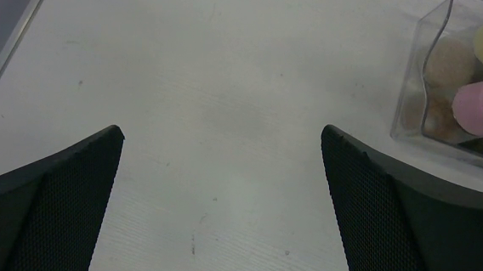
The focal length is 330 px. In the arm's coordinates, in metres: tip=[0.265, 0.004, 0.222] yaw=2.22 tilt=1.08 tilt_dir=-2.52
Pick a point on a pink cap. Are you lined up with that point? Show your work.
Pink cap: at (479, 104)
Where the gripper would land if it went straight down: (213, 164)
Offset right in the picture ≈ 0.218 m
Offset up in the picture ≈ 0.046 m
Picture right, in the arm's axes = (cos(yaw), sin(yaw)) = (cos(2.22), sin(2.22)) = (-0.605, 0.797)
Picture up, in the arm's axes = (-sin(yaw), cos(yaw)) = (-0.797, -0.605)
Move = offset right × picture right + offset up × picture up = 0.218 × (-0.605, 0.797) + 0.046 × (-0.797, -0.605) = (-0.169, 0.146) m
New position = tip + move = (0.265, 0.004) + (-0.169, 0.146) = (0.096, 0.150) m
Distance to move = √((-0.169)² + 0.146²) = 0.223 m
Lined up (within 0.02 m)? 0.223 ≥ 0.02, so no
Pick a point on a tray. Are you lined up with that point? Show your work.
Tray: at (434, 58)
Where the gripper would land if it went straight down: (213, 164)
Offset right in the picture ≈ 0.248 m
Offset up in the picture ≈ 0.118 m
Picture right, in the arm's axes = (cos(yaw), sin(yaw)) = (cos(2.22), sin(2.22)) = (-0.605, 0.797)
Picture up, in the arm's axes = (-sin(yaw), cos(yaw)) = (-0.797, -0.605)
Move = offset right × picture right + offset up × picture up = 0.248 × (-0.605, 0.797) + 0.118 × (-0.797, -0.605) = (-0.244, 0.126) m
New position = tip + move = (0.265, 0.004) + (-0.244, 0.126) = (0.021, 0.130) m
Distance to move = √((-0.244)² + 0.126²) = 0.275 m
Lined up (within 0.02 m)? 0.275 ≥ 0.02, so no
